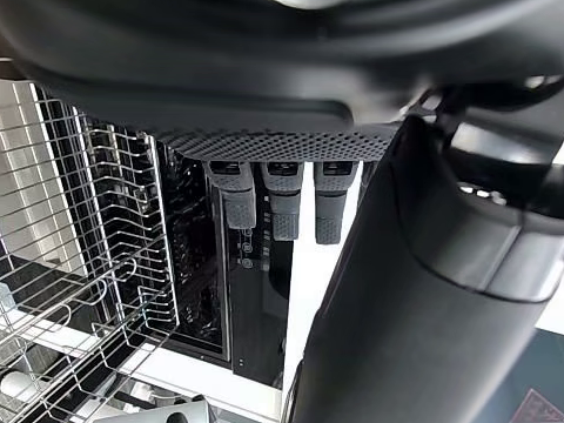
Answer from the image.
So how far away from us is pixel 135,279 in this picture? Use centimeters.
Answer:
61.1 centimeters
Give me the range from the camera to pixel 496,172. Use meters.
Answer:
0.057 meters
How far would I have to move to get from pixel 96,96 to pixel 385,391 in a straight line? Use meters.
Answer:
0.080 meters
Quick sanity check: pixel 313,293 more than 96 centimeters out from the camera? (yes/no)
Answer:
No
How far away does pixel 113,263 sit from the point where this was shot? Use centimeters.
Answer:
60.3 centimeters
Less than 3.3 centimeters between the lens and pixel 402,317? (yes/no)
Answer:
No
